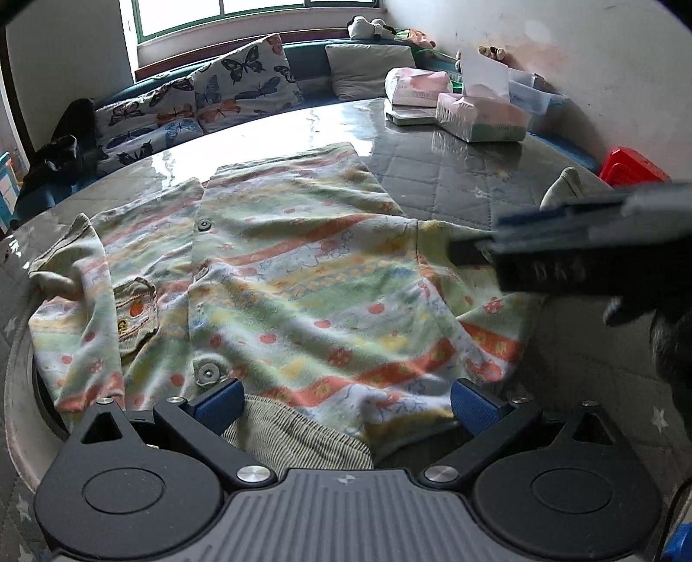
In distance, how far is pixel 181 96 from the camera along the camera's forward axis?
4.100 feet

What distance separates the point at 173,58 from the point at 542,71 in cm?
223.5

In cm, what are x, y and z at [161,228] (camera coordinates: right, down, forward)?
(-17.9, -7.3, 26.5)

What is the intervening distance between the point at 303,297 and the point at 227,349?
0.199ft

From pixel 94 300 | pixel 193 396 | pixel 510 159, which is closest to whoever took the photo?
pixel 193 396

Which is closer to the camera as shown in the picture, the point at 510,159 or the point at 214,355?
the point at 214,355

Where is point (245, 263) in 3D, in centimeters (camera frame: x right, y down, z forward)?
(-7.6, -3.0, 22.8)

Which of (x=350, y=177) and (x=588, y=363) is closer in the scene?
(x=588, y=363)

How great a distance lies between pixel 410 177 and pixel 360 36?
6.743 ft

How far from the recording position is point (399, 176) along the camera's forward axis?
1.009 ft

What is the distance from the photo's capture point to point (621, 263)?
0.07 m

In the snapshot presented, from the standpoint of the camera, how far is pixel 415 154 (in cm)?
34.7

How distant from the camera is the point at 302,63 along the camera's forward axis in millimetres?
1494

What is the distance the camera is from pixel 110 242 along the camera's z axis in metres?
0.26

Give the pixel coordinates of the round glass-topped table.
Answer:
(454, 182)

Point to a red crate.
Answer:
[631,171]

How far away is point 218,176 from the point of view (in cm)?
31.4

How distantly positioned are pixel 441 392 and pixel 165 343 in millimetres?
163

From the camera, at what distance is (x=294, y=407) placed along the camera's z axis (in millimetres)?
143
